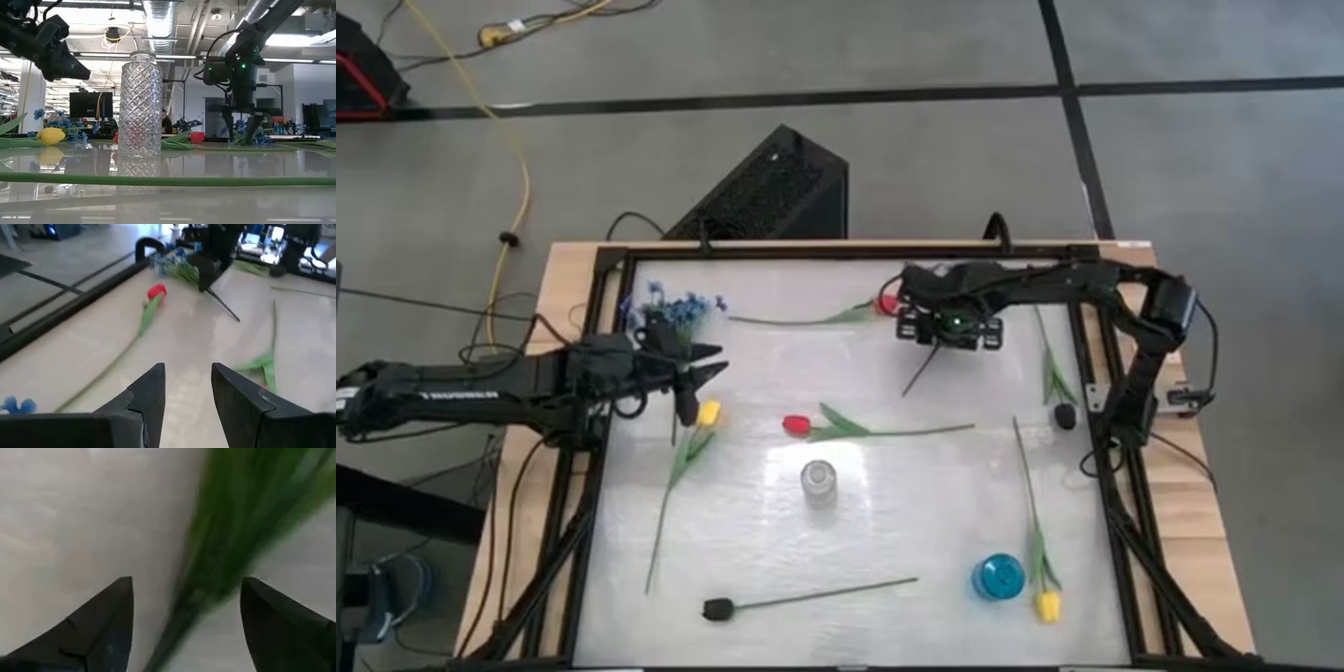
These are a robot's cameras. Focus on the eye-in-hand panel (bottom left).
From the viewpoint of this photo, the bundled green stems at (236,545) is twelve centimetres away.
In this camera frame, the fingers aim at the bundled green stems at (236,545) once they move up.
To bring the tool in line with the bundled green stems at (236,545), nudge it right.
